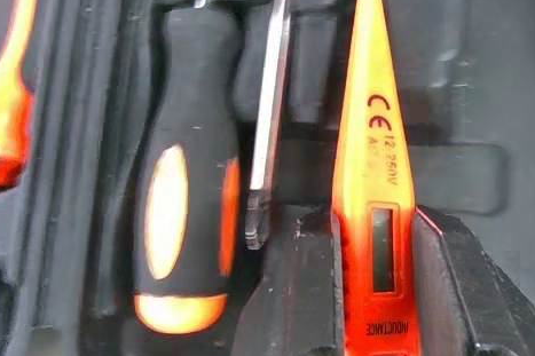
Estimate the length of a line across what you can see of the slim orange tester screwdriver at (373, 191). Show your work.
Real size ≈ 1.7 cm
Edges: (333, 193), (414, 190)
Apparent size = √((414 − 333)² + (193 − 190)²) = 81 px
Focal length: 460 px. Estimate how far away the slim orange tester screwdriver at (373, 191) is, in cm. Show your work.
Distance from the camera = focal length × real size ÷ apparent size = 460 × 1.7 ÷ 81 = 9.7 cm
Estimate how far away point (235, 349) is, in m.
0.062
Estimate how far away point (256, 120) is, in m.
0.115
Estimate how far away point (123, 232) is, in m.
0.113
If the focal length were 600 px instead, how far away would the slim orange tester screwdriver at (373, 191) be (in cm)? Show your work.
Distance from the camera = focal length × real size ÷ apparent size = 600 × 1.7 ÷ 81 = 12.6 cm
